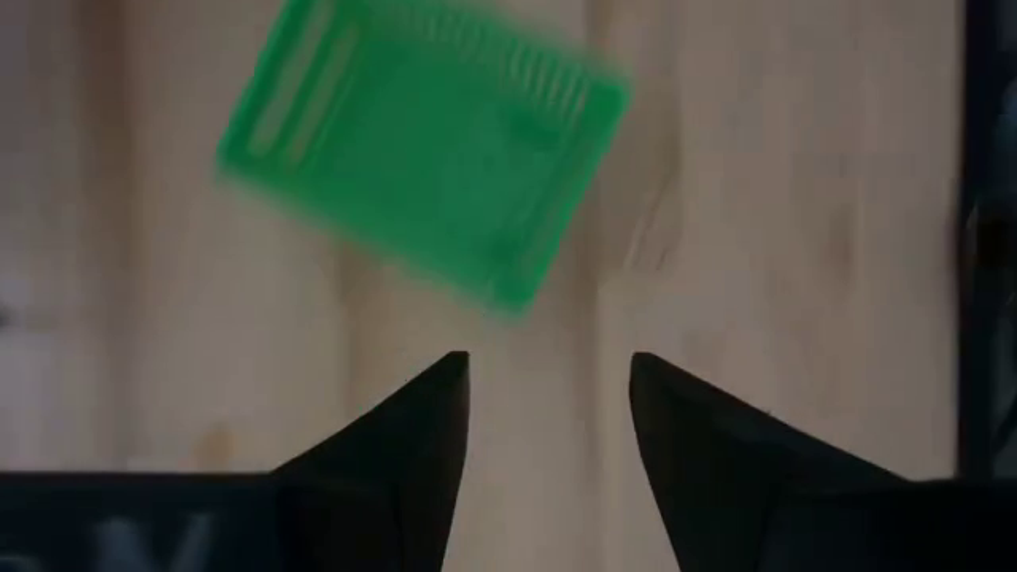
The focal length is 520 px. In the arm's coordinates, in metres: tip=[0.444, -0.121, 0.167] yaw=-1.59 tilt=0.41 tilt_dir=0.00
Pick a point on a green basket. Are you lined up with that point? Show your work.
Green basket: at (425, 124)
Where the gripper would land: (534, 346)
Error right in the picture ~ -0.058 m
Error up in the picture ~ 0.118 m
Picture right, in the arm's axes = (cos(yaw), sin(yaw)) = (cos(-1.59), sin(-1.59)) = (-0.019, -1.000)
Picture up, in the arm's axes = (-sin(yaw), cos(yaw)) = (1.000, -0.019)
Move = error right * picture right + error up * picture up = -0.058 * (-0.019, -1.000) + 0.118 * (1.000, -0.019) = (0.119, 0.056) m
New position = tip + move = (0.444, -0.121) + (0.119, 0.056) = (0.563, -0.065) m
Distance to move = sqrt(0.119**2 + 0.056**2) = 0.132 m
Lined up (within 0.02 m)? 0.132 >= 0.02, so no
